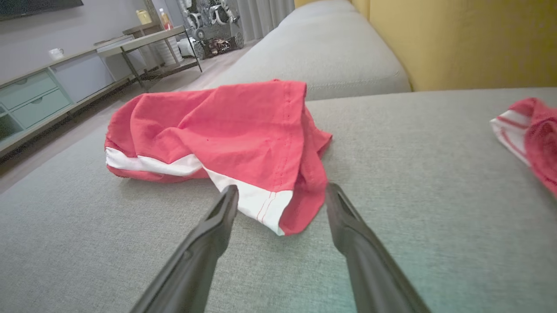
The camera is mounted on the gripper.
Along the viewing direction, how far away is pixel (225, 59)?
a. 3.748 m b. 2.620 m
b
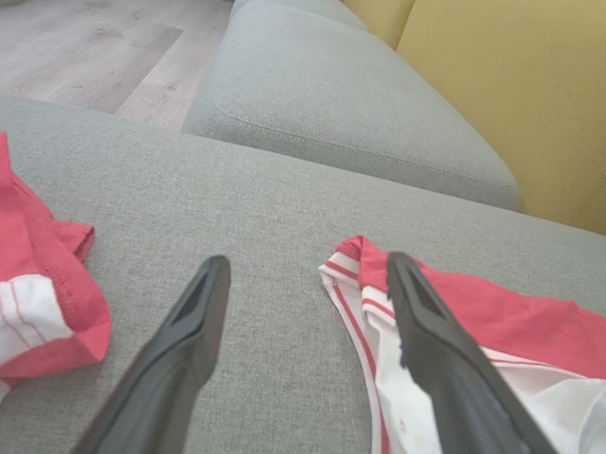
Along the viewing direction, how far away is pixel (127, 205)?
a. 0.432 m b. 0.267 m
b
